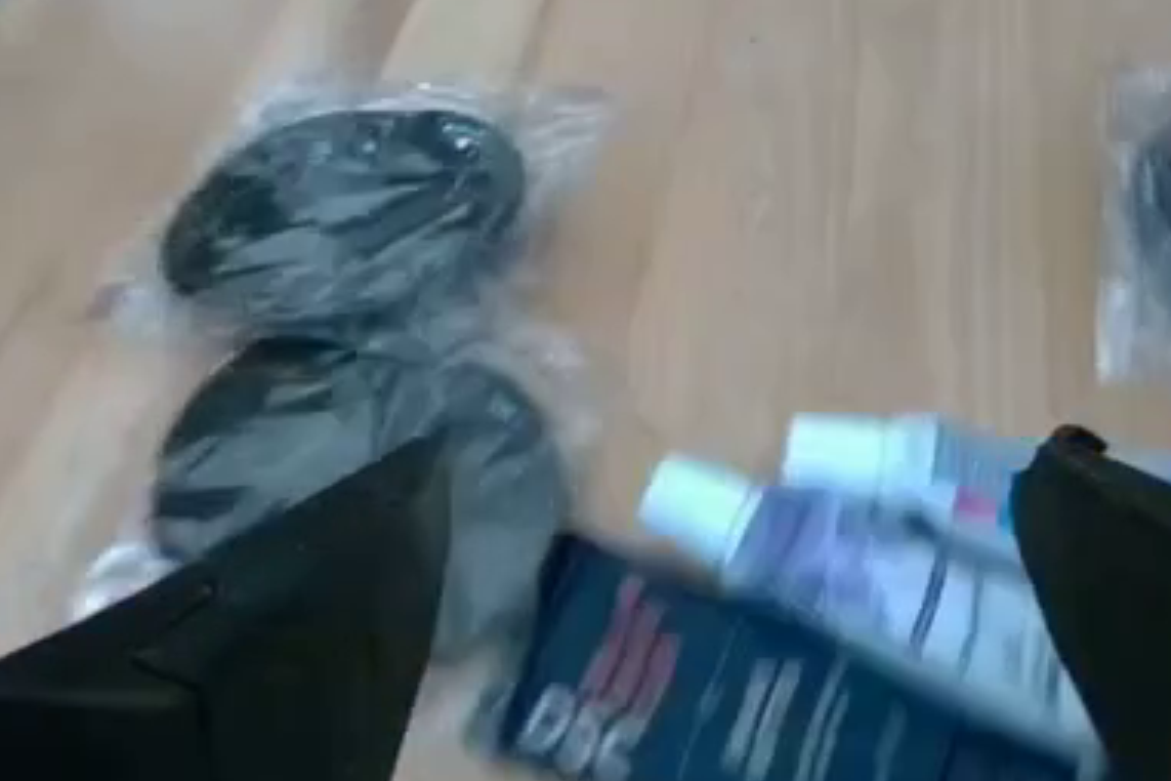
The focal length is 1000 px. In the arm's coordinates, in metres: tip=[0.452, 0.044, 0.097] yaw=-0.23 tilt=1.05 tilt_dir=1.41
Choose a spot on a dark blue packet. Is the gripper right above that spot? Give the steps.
Dark blue packet: pixel (717, 702)
Where the gripper would land: (745, 698)
Error right in the picture ≈ -0.005 m
Error up in the picture ≈ 0.000 m
Picture right, in the arm's axes = (cos(yaw), sin(yaw)) = (cos(-0.23), sin(-0.23)) = (0.974, -0.228)
Picture up, in the arm's axes = (-sin(yaw), cos(yaw)) = (0.228, 0.974)
Move = error right × picture right + error up × picture up = -0.005 × (0.974, -0.228) + 0.000 × (0.228, 0.974) = (-0.005, 0.001) m
Target = tip + move = (0.452, 0.044) + (-0.005, 0.001) = (0.447, 0.045) m
Length of the move = √((-0.005)² + 0.001²) = 0.005 m
Lined up (within 0.02 m)? 0.005 < 0.02, so yes
